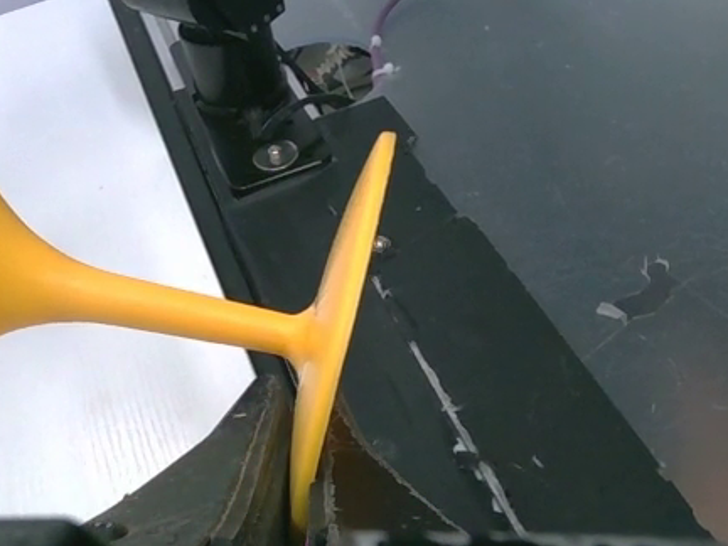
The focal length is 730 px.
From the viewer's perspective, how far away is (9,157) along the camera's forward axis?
20.76 inches

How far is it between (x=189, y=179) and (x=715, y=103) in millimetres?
347

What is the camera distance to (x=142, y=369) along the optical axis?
15.24 inches

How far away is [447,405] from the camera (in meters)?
0.355

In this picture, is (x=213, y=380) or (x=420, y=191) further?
(x=420, y=191)

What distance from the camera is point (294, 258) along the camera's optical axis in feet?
1.409

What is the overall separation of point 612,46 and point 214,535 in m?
0.543

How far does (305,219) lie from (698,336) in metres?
0.227

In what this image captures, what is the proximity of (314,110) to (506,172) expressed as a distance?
0.150 m

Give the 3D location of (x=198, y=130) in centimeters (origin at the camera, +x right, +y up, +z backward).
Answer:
(-11.8, 10.1, -51.8)

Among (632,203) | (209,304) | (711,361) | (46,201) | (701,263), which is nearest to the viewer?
(209,304)

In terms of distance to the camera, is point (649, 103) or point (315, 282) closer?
point (315, 282)

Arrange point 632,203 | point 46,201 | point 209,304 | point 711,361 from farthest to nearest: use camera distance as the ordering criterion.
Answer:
1. point 46,201
2. point 632,203
3. point 711,361
4. point 209,304

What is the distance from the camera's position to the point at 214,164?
19.42 inches

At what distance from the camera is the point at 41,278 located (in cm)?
12.3

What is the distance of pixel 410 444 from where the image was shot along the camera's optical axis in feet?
1.125

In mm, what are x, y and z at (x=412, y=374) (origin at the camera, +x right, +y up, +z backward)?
(24, -51, -368)

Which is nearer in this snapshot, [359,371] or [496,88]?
[359,371]

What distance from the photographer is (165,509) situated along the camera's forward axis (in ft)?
0.262

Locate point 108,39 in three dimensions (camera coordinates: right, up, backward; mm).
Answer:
(-219, 200, -624)

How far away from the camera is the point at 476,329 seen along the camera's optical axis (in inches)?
15.11

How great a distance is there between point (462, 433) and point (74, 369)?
212 millimetres

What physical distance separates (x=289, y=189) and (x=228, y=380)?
5.68 inches
